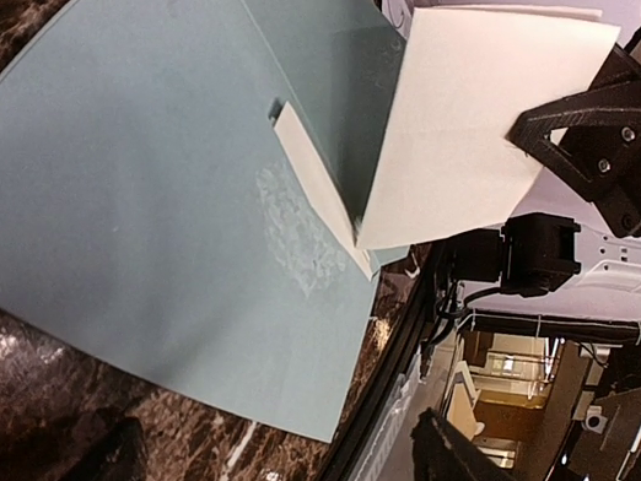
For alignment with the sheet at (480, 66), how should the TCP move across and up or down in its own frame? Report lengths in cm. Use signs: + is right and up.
(6.5, 8.2)
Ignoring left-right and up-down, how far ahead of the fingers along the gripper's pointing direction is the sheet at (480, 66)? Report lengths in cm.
6.7
